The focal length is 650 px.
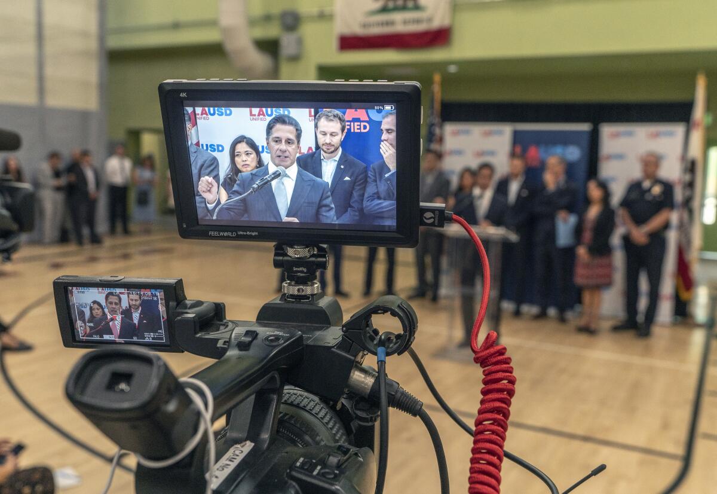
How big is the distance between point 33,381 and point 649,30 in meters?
6.61

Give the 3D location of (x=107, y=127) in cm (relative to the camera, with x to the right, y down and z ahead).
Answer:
(-465, -222, 1208)

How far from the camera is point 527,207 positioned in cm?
604

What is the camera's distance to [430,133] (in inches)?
270

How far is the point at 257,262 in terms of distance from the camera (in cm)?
798

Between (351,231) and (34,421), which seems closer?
(351,231)

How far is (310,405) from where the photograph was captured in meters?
0.92

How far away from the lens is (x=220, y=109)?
92 cm

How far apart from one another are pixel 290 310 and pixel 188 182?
0.24 m

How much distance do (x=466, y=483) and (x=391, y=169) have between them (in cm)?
148

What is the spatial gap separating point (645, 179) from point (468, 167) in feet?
5.35

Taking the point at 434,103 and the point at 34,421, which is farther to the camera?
the point at 434,103

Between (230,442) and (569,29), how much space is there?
7445 mm

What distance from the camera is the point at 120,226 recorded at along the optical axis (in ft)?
36.2

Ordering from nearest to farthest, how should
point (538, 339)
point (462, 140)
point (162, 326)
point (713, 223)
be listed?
1. point (162, 326)
2. point (538, 339)
3. point (462, 140)
4. point (713, 223)

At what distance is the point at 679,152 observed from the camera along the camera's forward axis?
5820 mm

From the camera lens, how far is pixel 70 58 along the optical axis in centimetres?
996

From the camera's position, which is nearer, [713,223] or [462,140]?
[462,140]

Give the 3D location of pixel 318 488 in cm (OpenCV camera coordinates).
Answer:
(-4, 27, 73)

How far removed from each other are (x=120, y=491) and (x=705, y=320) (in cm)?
563

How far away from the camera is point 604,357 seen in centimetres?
484

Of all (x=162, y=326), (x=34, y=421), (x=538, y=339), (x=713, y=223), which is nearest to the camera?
(x=162, y=326)

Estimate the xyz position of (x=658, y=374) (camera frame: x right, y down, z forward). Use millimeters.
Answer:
(2063, 876, 4469)
